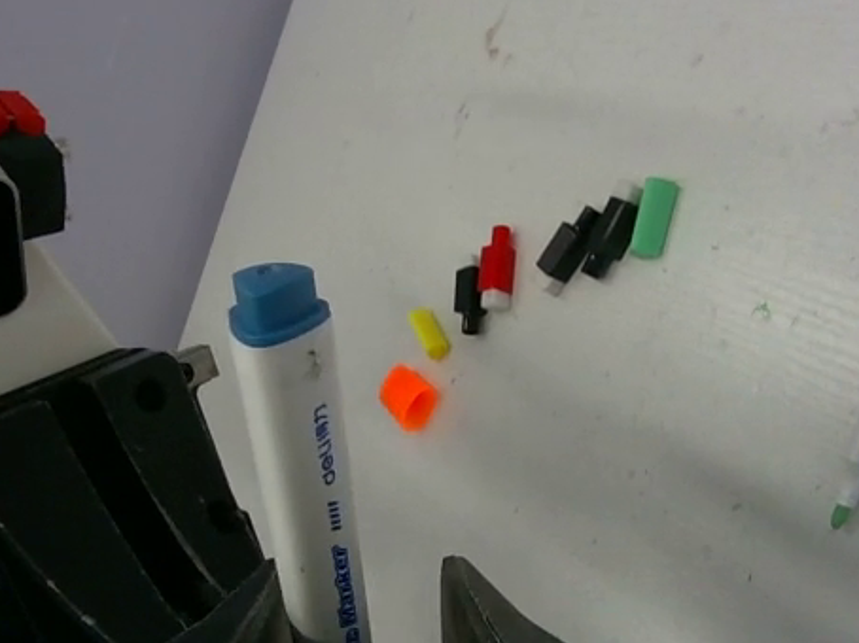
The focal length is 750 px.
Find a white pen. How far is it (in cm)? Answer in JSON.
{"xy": [284, 350], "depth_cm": 9.0}
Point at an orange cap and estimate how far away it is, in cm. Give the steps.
Location: (409, 398)
Endpoints: (388, 376), (428, 416)
Span in the image = sqrt((428 - 388)^2 + (416 - 376)^2) = 57 px
Real span ≈ 3.2 cm
Depth = focal length * real span / span in the image = 750 * 3.2 / 57 = 42.1 cm
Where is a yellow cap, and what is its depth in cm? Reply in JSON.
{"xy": [426, 328], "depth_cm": 39.8}
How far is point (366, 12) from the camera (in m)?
0.52
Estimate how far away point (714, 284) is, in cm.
27.5
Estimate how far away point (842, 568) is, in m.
0.23
